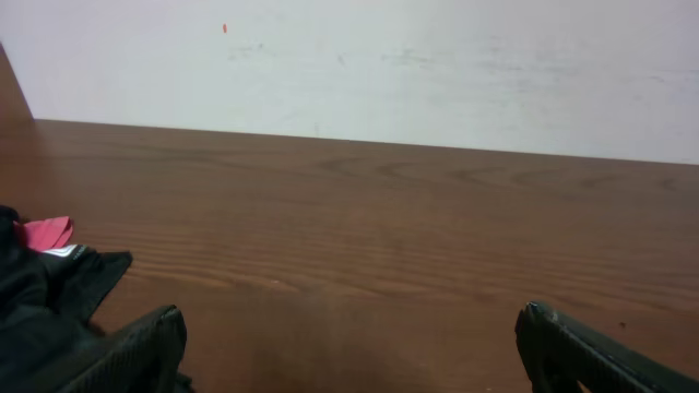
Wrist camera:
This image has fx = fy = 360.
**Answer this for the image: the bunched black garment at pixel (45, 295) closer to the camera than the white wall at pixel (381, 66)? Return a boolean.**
True

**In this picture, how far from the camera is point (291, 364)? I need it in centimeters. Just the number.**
26.3

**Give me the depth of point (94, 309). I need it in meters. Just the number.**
0.291

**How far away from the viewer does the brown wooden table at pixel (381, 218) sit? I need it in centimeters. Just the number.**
42.9

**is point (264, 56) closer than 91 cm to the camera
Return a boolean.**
True

